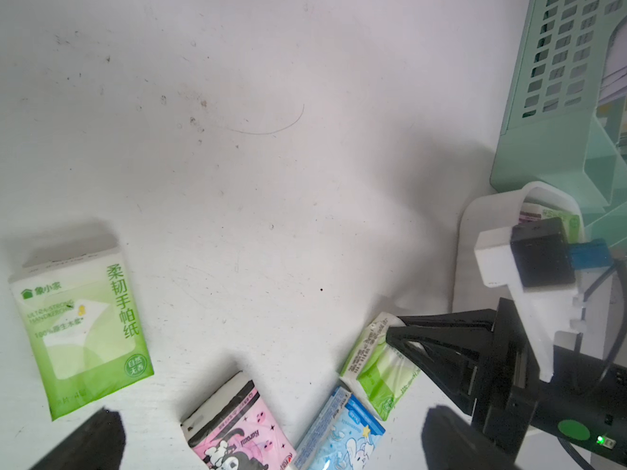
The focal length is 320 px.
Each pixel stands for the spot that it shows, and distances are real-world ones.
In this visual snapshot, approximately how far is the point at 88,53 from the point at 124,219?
96 millimetres

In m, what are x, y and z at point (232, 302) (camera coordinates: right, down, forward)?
(-0.062, 0.047, 0.233)

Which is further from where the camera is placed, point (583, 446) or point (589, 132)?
point (589, 132)

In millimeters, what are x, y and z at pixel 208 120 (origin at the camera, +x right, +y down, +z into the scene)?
(-76, -77, 224)

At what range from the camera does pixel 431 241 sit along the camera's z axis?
369 mm

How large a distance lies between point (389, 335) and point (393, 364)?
2.5 cm

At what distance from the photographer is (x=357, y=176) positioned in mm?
306

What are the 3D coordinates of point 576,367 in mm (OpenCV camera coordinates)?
(171, 82, 231)

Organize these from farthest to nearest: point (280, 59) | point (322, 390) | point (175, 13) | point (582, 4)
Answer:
point (582, 4) → point (322, 390) → point (280, 59) → point (175, 13)

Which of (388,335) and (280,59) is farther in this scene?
(388,335)

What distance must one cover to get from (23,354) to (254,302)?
0.145m

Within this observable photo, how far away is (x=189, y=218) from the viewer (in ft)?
0.707

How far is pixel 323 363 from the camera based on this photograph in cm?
28.2

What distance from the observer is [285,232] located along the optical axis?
0.260m

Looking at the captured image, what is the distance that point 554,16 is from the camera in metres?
0.456

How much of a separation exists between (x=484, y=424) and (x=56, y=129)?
12.69 inches

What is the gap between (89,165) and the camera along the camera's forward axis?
0.181 metres

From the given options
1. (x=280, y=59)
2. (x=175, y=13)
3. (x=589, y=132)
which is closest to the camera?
(x=175, y=13)

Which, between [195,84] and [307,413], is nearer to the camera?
[195,84]

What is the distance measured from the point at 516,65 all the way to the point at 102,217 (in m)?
0.529

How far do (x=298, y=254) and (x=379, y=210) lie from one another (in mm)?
100

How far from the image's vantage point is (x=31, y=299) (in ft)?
0.467

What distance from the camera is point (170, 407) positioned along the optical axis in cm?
20.8
